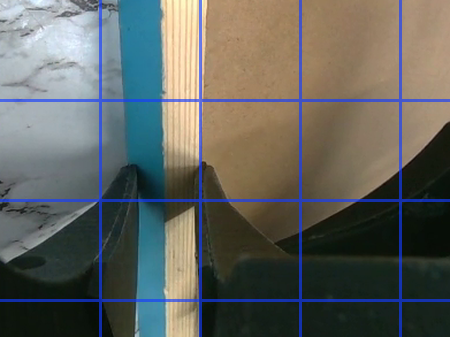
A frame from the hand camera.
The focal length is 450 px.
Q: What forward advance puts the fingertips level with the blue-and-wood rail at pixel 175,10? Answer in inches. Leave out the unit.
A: 0.4
